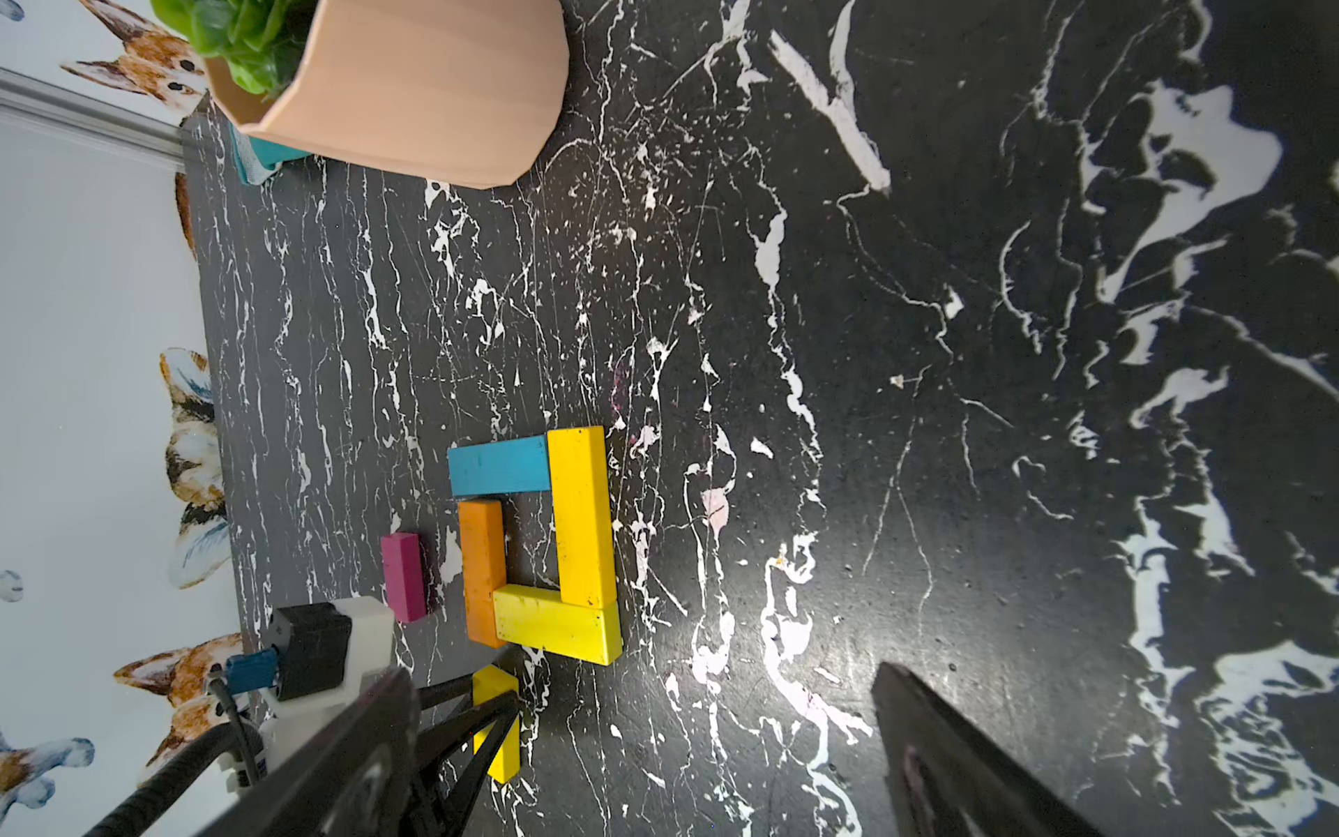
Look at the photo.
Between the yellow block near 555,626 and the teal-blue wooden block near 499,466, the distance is 93 millimetres.
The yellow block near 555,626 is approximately 30 millimetres in width.
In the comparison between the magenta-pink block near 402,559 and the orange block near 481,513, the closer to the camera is the orange block.
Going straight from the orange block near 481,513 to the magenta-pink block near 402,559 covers 101 millimetres.
